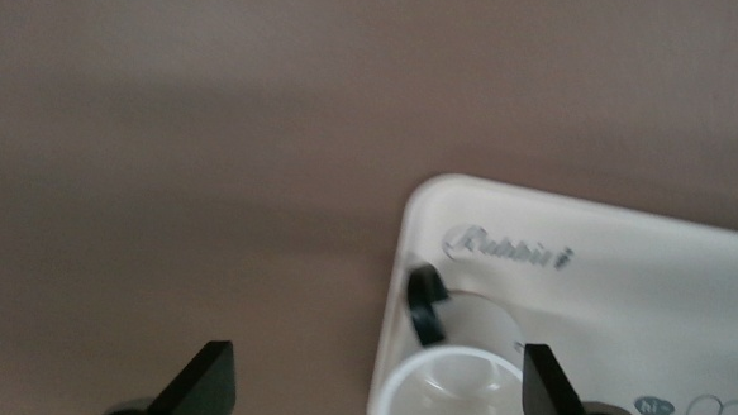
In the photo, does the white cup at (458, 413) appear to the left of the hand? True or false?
false

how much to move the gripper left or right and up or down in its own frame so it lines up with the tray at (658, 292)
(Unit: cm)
18.1cm right; 2.7cm down

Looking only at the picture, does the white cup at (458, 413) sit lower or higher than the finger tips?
lower

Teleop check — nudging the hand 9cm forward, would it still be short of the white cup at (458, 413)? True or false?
true

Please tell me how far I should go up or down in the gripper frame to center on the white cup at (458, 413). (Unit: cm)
11.7cm down

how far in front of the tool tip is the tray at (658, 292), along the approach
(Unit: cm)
16.8cm

